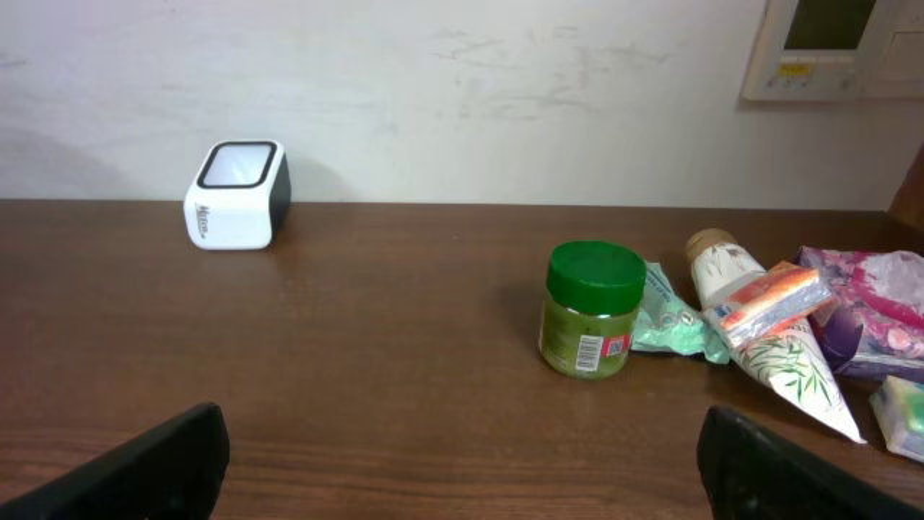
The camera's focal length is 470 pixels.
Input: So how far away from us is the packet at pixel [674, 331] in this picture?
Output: 349 millimetres
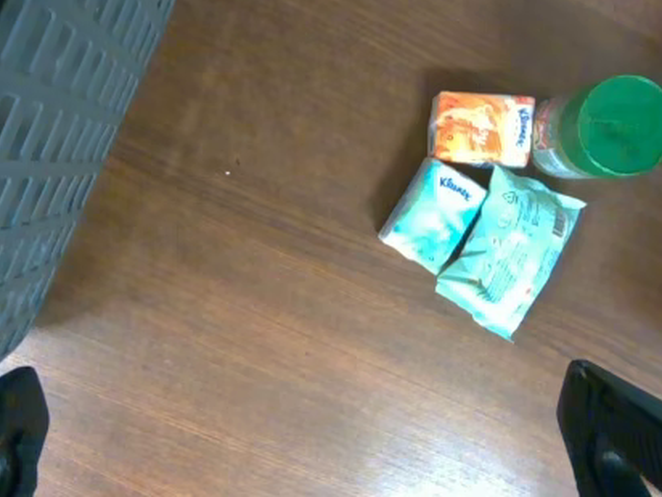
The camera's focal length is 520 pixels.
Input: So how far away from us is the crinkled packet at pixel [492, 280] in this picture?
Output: 384 millimetres
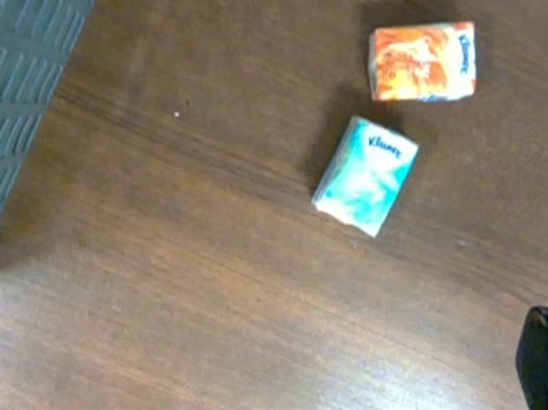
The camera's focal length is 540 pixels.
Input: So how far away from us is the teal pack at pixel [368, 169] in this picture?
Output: 392 millimetres
